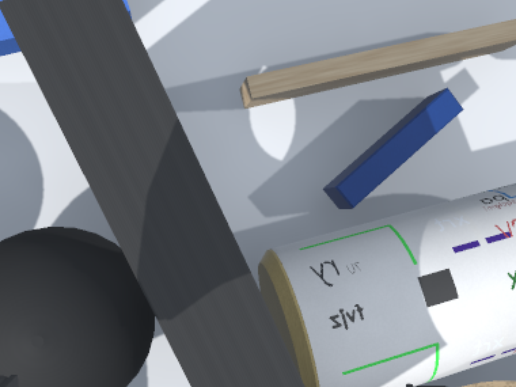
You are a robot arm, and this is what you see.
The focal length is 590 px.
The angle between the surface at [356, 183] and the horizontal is 0°.
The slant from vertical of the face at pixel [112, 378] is 39°.
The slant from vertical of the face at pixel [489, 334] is 65°.
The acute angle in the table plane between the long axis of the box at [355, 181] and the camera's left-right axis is 41°.
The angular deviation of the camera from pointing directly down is 9°.
